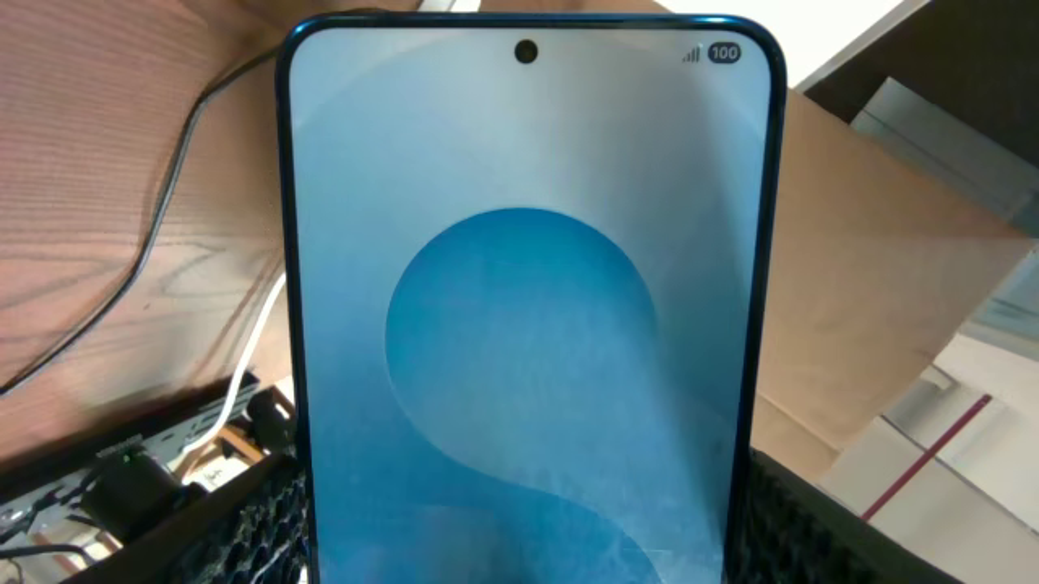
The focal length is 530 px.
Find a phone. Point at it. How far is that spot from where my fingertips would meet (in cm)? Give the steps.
Where the fingertips would meet: at (517, 479), depth ≈ 9.5 cm
Phone: at (531, 154), depth ≈ 7.7 cm
Ahead = object depth - fingertip depth = 7.7 - 9.5 = -1.8 cm
Right of the fingertips ≈ 0.2 cm
Down from the fingertips ≈ -5.4 cm
Total distance = √(ahead² + right² + down²) = √((-1.8)² + 0.2² + (-5.4)²) = 5.7 cm
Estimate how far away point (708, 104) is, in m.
0.075
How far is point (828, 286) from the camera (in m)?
0.798
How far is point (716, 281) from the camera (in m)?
0.080
